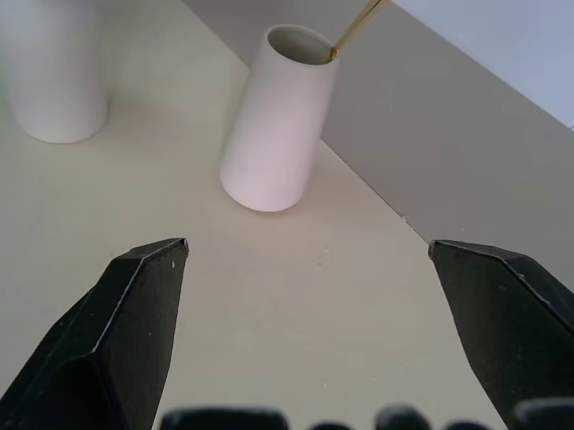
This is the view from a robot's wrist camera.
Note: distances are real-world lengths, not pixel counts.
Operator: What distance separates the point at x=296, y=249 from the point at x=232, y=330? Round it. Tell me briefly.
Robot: Best guess: 10 centimetres.
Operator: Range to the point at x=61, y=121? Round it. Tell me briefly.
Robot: 33 centimetres, roughly.
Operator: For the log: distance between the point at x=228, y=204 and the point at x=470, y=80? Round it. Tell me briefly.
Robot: Somewhere around 54 centimetres.
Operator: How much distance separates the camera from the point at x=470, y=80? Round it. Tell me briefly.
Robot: It's 69 centimetres away.
